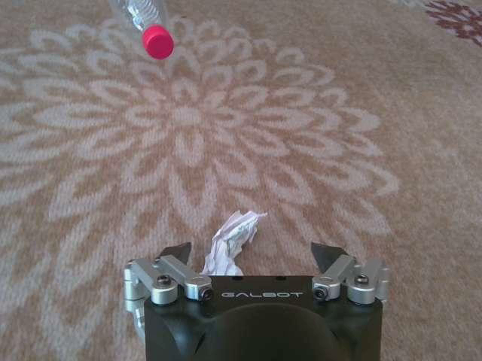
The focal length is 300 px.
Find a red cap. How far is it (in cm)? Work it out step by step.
Position in the image: (158, 41)
Edge pixels: (147, 52), (167, 32)
Apparent size = √((167 − 147)² + (52 − 32)²) = 28 px
Real size ≈ 3.0 cm
Distance = focal length × real size / apparent size = 300 × 3.0 / 28 = 32.1 cm
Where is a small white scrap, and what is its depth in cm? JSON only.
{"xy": [239, 229], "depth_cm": 22.5}
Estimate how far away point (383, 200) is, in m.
0.281
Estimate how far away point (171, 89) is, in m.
0.330
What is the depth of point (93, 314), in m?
0.185
